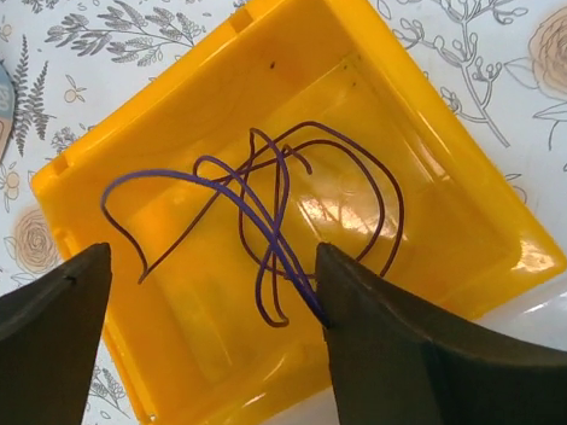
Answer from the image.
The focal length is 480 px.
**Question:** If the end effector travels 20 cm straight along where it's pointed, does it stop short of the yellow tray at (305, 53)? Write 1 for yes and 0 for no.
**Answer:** 0

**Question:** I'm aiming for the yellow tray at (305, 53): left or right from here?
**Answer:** right

